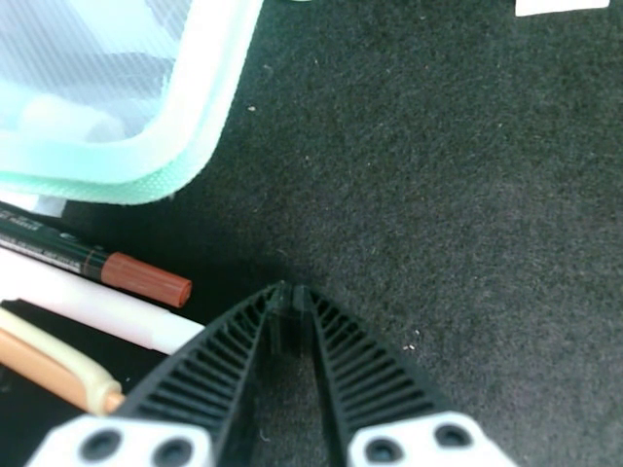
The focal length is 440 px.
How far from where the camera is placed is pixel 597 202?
0.520ft

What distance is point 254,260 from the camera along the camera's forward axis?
0.158m

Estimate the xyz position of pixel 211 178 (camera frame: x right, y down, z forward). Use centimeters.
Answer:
(-4.0, -2.0, 16.2)

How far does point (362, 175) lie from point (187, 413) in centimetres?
10.3

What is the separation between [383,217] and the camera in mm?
160

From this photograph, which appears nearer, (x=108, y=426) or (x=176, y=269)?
(x=108, y=426)

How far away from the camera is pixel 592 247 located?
0.157 meters

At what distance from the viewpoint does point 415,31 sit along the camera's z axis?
16.7 cm

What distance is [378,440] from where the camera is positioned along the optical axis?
0.255ft

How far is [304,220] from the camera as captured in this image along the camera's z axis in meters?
0.160

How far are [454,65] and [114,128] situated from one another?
0.414 ft

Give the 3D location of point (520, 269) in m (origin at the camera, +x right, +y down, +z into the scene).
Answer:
(0.071, 0.013, 0.157)

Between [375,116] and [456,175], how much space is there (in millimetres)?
37

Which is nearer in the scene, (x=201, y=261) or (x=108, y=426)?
(x=108, y=426)

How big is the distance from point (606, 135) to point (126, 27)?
0.181 metres

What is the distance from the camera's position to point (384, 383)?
9.4 cm

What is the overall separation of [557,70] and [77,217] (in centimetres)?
18.5

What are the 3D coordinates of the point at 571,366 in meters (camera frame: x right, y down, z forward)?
(0.087, 0.046, 0.153)

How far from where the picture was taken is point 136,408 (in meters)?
0.085

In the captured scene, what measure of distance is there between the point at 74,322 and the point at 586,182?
0.189m
